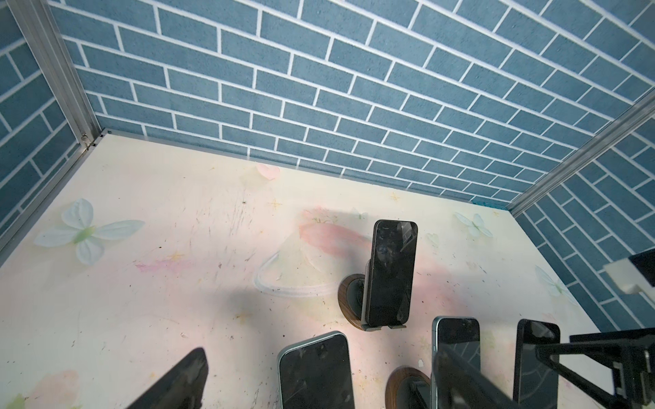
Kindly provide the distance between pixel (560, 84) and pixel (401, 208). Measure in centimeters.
41.6 centimeters.
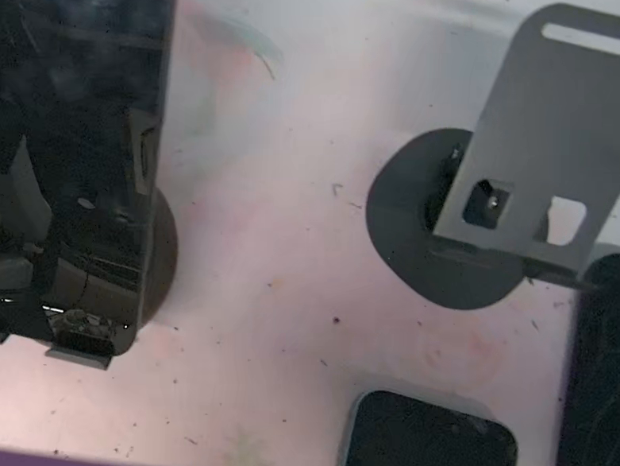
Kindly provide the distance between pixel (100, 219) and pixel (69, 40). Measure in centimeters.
5.2 centimeters.
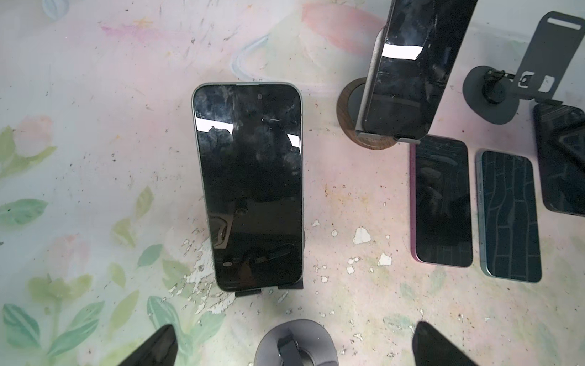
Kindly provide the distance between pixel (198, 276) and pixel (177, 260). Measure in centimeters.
2.7 centimeters.
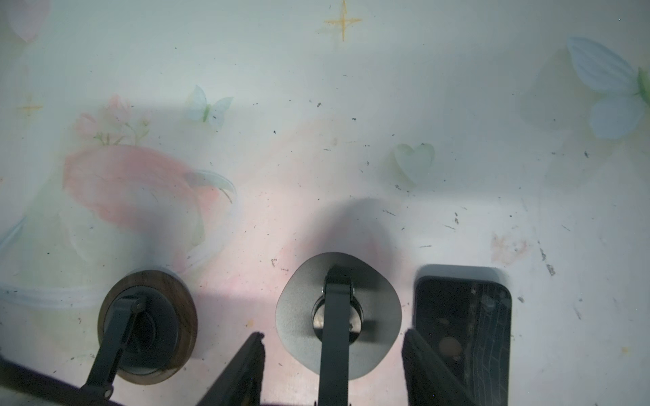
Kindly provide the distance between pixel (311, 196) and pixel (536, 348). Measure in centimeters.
21.5 centimeters.
